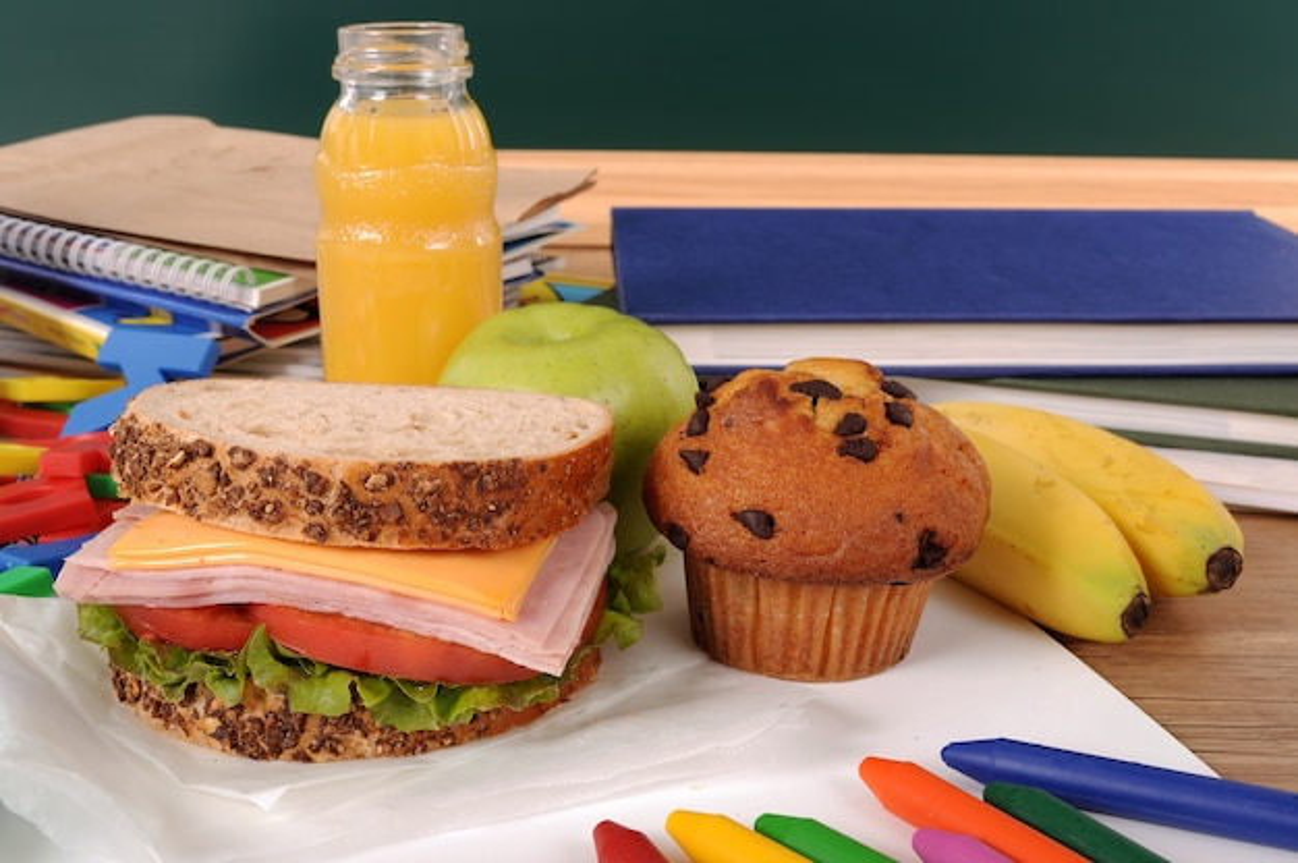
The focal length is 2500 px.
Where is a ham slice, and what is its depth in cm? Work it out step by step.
Position in the image: (374, 604)
Endpoints: (59, 579), (594, 600)
Apparent size = √((594 - 59)² + (600 - 579)²) = 535 px
Real size ≈ 12.3 cm
Distance from the camera = focal length · real size / apparent size = 2500 · 12.3 / 535 = 57.5 cm
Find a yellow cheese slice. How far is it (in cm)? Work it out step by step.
Position in the image: (341, 563)
Endpoints: (117, 542), (531, 583)
Apparent size = √((531 - 117)² + (583 - 542)²) = 416 px
Real size ≈ 9.5 cm
Distance from the camera = focal length · real size / apparent size = 2500 · 9.5 / 416 = 57.1 cm
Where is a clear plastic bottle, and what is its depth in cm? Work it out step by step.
Position in the image: (403, 206)
Endpoints: (399, 380), (407, 23)
Apparent size = √((407 - 399)² + (380 - 23)²) = 357 px
Real size ≈ 10.5 cm
Distance from the camera = focal length · real size / apparent size = 2500 · 10.5 / 357 = 73.5 cm
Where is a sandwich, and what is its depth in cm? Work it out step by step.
Position in the image: (351, 565)
Endpoints: (57, 581), (612, 548)
Apparent size = √((612 - 57)² + (581 - 548)²) = 556 px
Real size ≈ 12.8 cm
Distance from the camera = focal length · real size / apparent size = 2500 · 12.8 / 556 = 57.6 cm
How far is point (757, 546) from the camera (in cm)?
59.6
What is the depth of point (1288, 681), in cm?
61.2
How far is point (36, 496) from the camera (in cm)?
66.3
